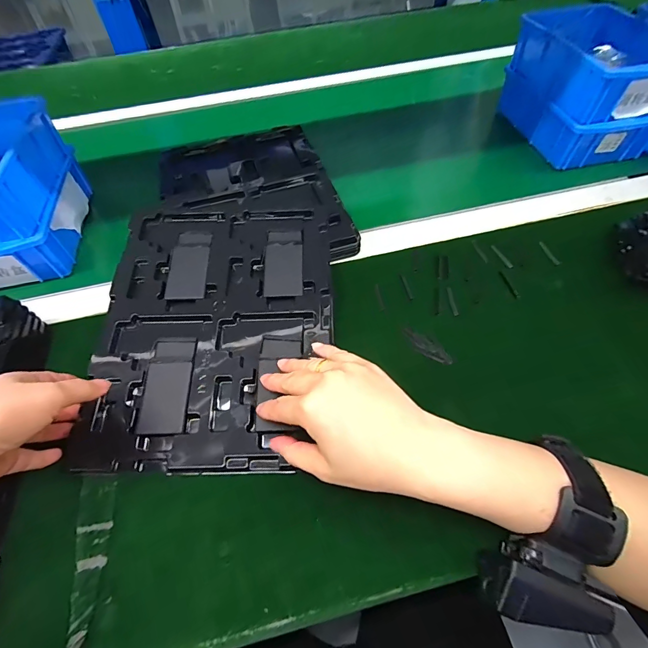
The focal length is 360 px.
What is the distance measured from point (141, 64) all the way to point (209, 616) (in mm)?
989

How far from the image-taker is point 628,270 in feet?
1.25

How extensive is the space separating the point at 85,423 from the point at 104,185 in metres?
0.38

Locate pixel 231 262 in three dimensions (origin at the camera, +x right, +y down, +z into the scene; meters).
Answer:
(-0.095, -0.064, 0.369)

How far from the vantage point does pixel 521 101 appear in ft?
1.75

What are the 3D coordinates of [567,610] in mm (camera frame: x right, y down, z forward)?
(138, 162, 214)

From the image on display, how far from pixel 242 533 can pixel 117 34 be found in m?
2.36

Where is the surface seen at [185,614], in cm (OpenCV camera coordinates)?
(-9.1, 18.9, 24.2)

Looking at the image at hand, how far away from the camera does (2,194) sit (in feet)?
1.10

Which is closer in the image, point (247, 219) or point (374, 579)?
point (374, 579)

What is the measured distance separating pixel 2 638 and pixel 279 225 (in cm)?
38.9

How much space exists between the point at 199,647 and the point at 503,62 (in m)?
0.77

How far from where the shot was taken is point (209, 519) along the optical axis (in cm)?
27.2

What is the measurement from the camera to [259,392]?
0.31 metres

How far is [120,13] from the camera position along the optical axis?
169.1 cm

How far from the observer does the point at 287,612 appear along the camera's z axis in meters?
0.24

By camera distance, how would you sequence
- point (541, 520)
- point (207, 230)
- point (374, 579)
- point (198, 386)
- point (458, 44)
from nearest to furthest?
point (541, 520)
point (374, 579)
point (198, 386)
point (207, 230)
point (458, 44)

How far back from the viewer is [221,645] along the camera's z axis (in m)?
0.23

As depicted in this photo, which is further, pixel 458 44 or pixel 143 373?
pixel 458 44

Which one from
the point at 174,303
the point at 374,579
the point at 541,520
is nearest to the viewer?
the point at 541,520

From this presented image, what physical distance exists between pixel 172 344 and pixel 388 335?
0.20 metres

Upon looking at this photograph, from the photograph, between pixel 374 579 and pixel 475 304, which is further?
pixel 475 304

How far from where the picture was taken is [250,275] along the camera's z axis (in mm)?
363
